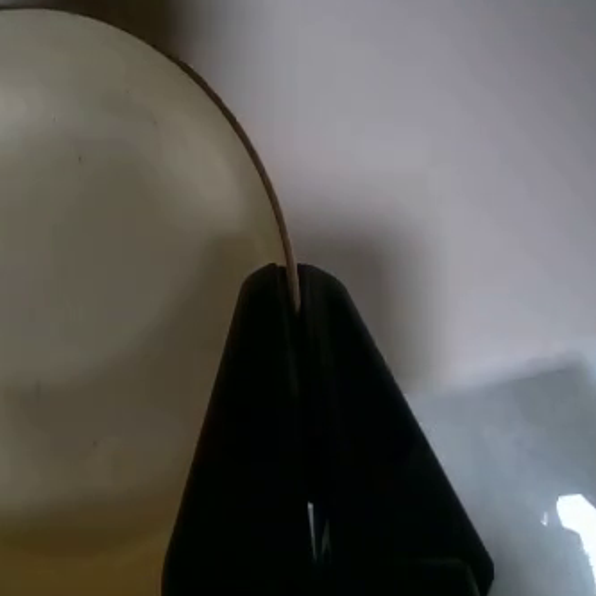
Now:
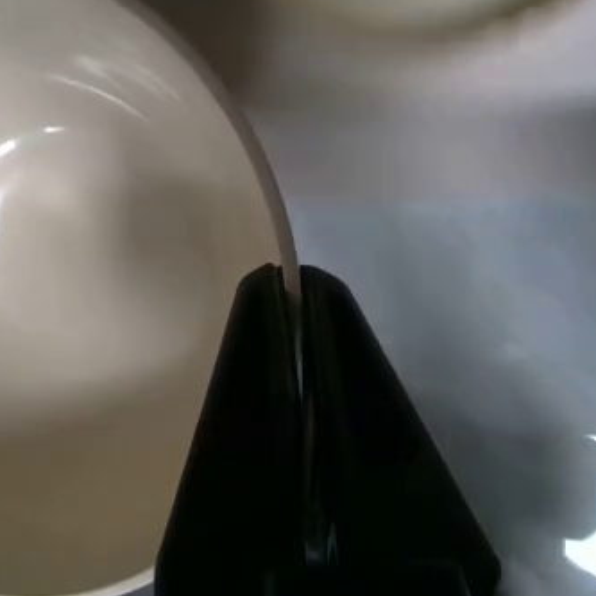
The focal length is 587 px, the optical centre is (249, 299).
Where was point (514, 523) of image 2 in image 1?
out of view
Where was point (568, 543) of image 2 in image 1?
out of view
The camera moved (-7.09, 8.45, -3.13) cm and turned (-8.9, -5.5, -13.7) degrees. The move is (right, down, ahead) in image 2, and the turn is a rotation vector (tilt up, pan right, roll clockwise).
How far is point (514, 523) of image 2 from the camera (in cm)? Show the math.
Match in image 1: out of view, so can't triangulate
Estimated depth ≈ 59.6 cm
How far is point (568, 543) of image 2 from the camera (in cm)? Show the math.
Match in image 1: out of view, so can't triangulate
Estimated depth ≈ 58.0 cm
